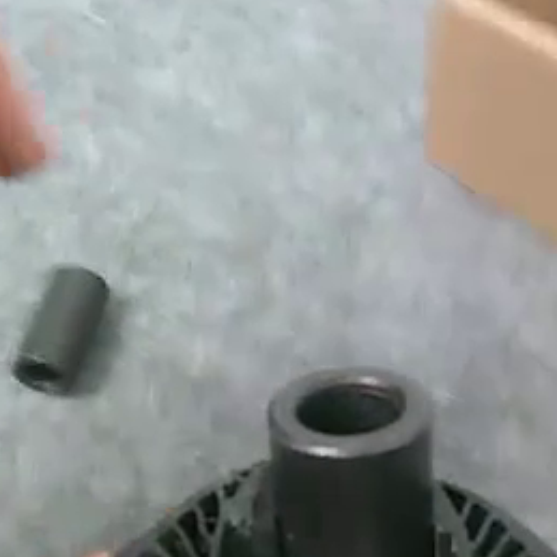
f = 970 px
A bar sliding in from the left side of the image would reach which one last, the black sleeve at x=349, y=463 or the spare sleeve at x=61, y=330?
the black sleeve
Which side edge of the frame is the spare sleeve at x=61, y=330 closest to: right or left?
left
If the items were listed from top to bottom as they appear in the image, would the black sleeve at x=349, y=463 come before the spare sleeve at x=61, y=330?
no
